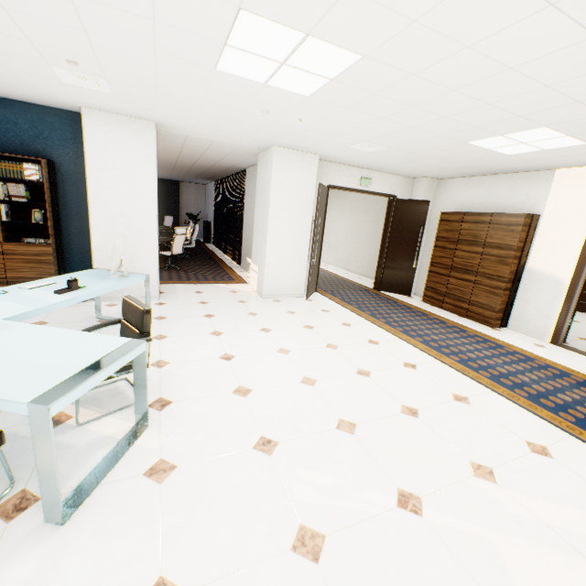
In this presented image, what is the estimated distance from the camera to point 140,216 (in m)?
5.00

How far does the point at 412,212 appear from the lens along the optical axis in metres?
7.37

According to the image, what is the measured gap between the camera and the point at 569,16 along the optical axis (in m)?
1.68

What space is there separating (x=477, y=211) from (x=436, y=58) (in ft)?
17.0

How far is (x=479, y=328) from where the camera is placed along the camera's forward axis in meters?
5.73

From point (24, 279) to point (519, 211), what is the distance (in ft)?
28.8

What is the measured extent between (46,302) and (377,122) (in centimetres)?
417

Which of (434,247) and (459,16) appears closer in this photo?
(459,16)

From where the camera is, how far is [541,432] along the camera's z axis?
2.78 meters

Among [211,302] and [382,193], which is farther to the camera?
[382,193]

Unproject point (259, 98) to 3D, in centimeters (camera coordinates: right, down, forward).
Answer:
(-38, -222, 334)

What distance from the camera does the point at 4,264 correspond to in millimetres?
4430

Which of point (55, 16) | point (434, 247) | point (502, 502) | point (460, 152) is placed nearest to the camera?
point (502, 502)

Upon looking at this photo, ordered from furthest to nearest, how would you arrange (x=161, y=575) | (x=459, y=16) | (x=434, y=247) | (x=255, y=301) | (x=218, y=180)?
(x=218, y=180), (x=434, y=247), (x=255, y=301), (x=459, y=16), (x=161, y=575)

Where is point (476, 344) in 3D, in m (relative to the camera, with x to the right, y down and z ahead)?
(3.02, 0.85, 4.82)

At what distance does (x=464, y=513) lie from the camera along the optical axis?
190 cm

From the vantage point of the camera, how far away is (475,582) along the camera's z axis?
1.53m

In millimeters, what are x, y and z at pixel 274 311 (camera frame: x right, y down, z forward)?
(-351, 351, 5477)

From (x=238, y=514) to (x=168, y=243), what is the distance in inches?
531

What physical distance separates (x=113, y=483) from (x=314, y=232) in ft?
17.1

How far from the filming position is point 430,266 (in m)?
7.09

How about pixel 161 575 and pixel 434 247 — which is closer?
pixel 161 575

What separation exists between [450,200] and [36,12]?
7.52m
